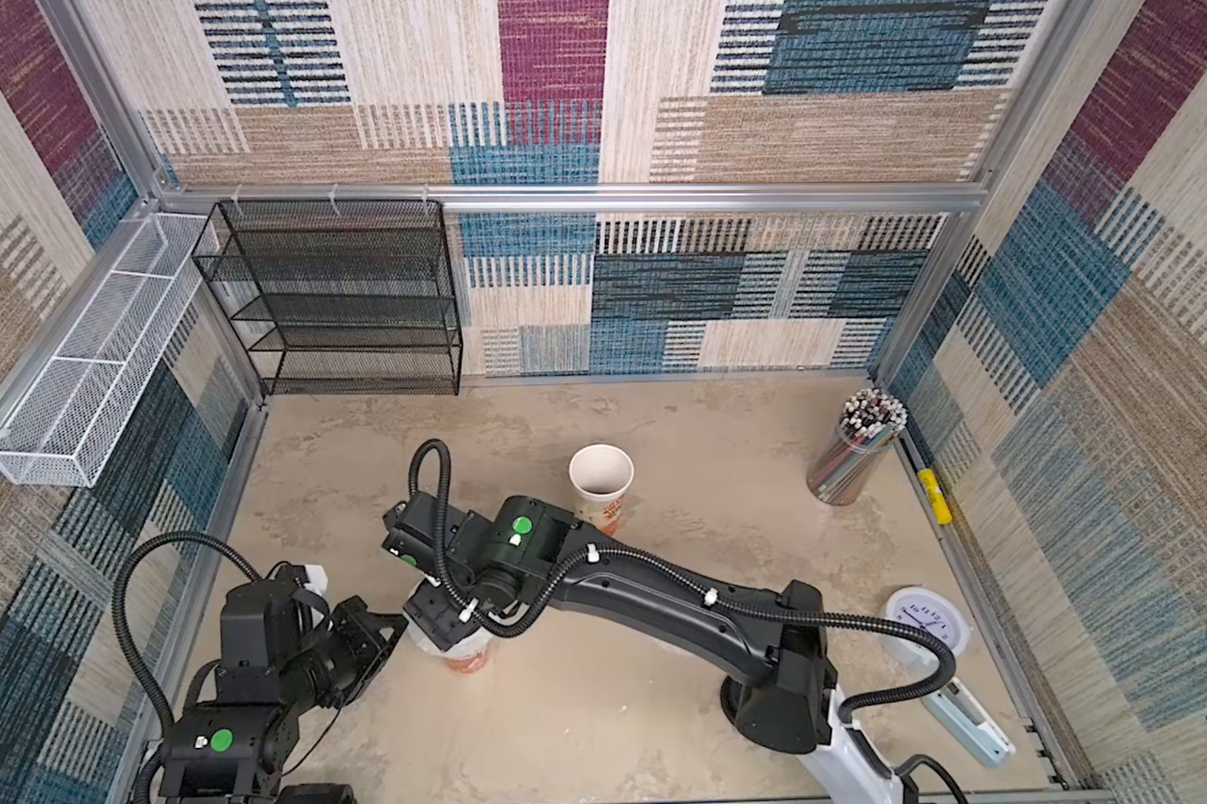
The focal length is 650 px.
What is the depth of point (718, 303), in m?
1.156
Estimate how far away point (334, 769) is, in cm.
81.7
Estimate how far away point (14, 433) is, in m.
0.660
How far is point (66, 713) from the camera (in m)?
0.779
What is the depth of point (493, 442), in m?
1.149
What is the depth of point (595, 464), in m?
0.909
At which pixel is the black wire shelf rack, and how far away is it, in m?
(325, 296), 1.125 m
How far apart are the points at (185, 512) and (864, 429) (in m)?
1.032
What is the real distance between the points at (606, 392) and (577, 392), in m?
0.053
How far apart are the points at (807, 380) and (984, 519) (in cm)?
38.3
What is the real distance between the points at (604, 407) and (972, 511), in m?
0.616
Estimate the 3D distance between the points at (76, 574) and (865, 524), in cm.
110.0
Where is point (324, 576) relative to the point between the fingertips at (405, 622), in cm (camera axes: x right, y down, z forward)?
-8.0, -5.8, -3.2
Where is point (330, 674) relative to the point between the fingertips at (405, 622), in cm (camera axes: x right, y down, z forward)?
-4.1, 1.2, -13.1
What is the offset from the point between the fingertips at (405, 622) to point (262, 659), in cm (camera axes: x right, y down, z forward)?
-7.2, -2.6, -20.5
